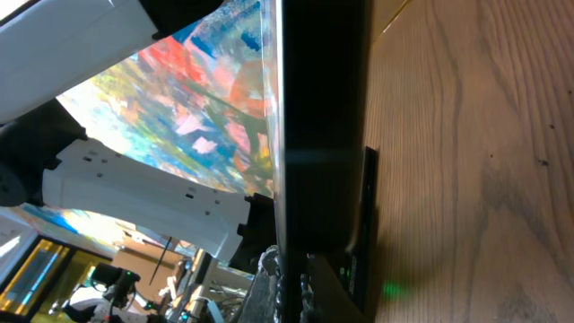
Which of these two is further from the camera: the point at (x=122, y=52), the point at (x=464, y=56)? the point at (x=464, y=56)
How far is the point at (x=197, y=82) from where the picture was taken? 0.993 m
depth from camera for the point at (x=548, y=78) 0.254 m
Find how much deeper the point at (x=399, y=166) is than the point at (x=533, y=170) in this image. 0.169 m
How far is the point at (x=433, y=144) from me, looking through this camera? 0.356 m
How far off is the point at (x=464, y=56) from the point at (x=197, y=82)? 0.825 m
